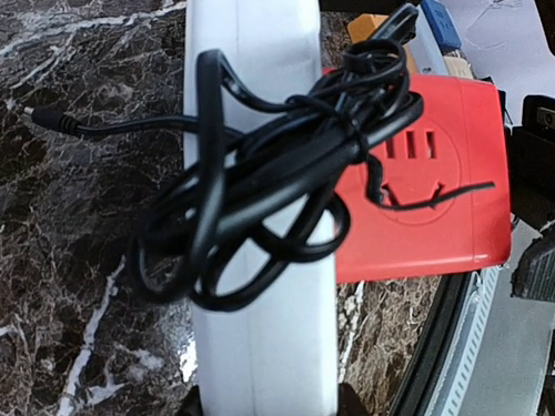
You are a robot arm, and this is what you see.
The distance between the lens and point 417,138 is 9.8cm.
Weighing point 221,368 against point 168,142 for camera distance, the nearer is point 221,368.
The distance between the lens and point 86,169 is 16.9cm.
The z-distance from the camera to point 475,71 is 62.8cm.
